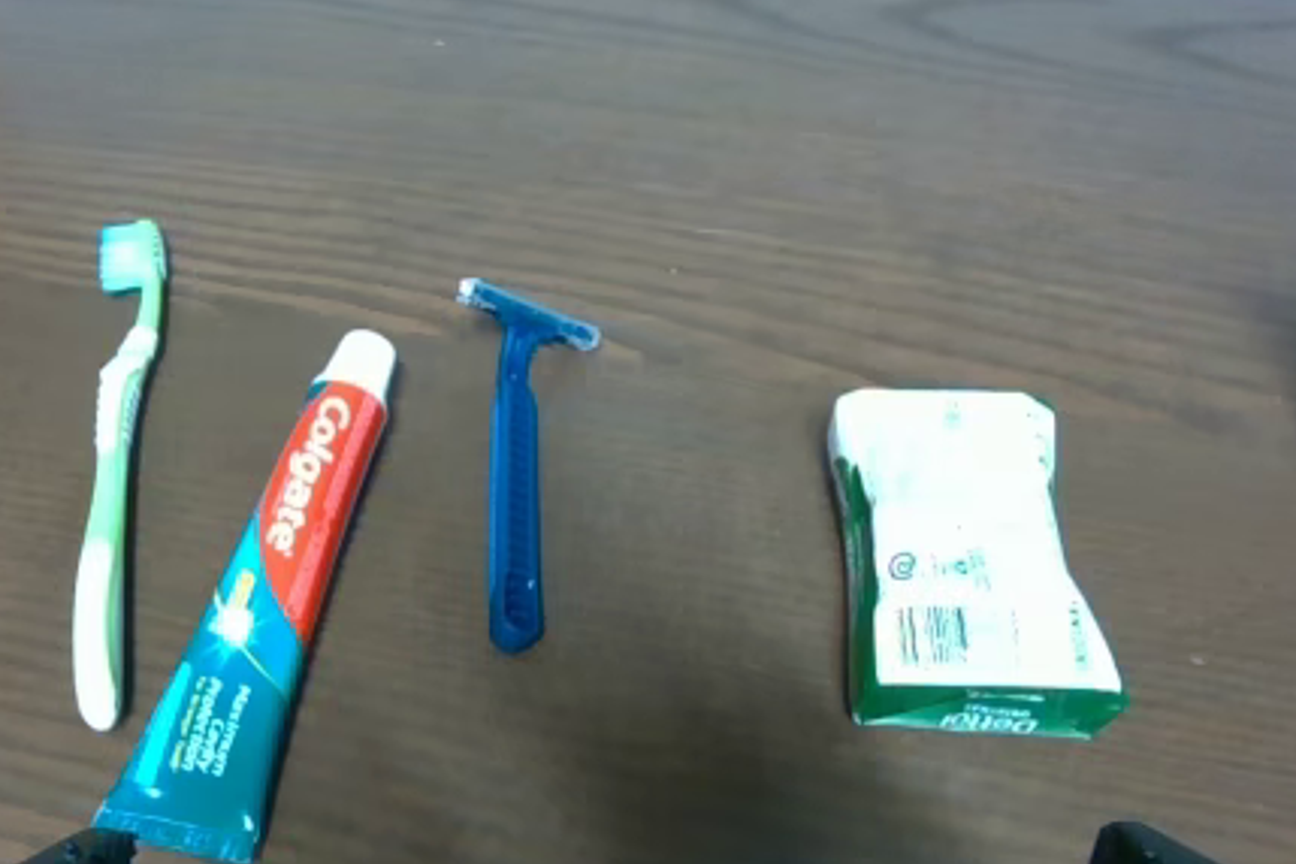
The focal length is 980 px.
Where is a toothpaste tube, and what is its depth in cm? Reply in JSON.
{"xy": [194, 793], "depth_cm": 20.4}
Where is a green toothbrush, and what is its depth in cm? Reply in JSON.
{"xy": [134, 270], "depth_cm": 31.1}
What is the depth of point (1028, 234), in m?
0.345
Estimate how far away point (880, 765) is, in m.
0.222
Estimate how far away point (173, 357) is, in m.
0.297
